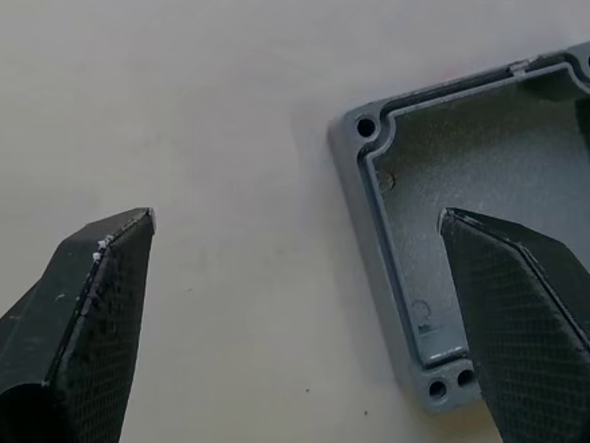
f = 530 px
Distance of pixel (x=554, y=400) from the lens?
(A) 1.2 cm
(B) 2.1 cm
(C) 6.9 cm
(D) 3.8 cm
Answer: C
pixel (x=504, y=195) further than 20 cm from cam
(A) No
(B) Yes
Answer: A
Find the distance between pixel (x=332, y=63) and the camera.
(A) 25.6 cm
(B) 14.0 cm
Answer: B
How far does the camera sit from pixel (x=429, y=140)?
(A) 27.0 cm
(B) 7.3 cm
(C) 14.1 cm
(D) 3.8 cm
Answer: C
Which of these is closer to the viewer: pixel (x=521, y=383) or pixel (x=247, y=146)?
(A) pixel (x=247, y=146)
(B) pixel (x=521, y=383)
Answer: B
depth from camera for pixel (x=253, y=278)
(A) 14.0 cm
(B) 24.4 cm
Answer: A
